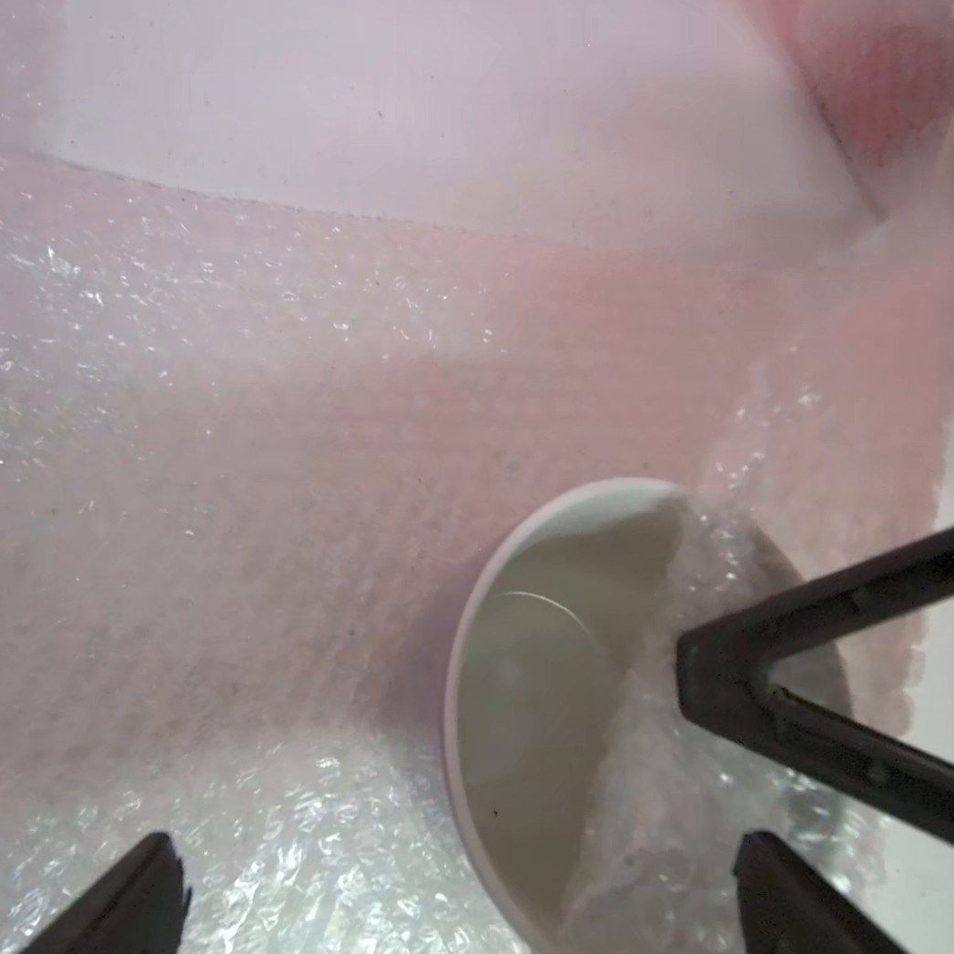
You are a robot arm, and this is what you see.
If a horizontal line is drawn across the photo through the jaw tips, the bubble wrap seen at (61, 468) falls above it.
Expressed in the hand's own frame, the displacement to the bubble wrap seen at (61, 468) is 11 cm to the left, 2 cm up and 10 cm forward.
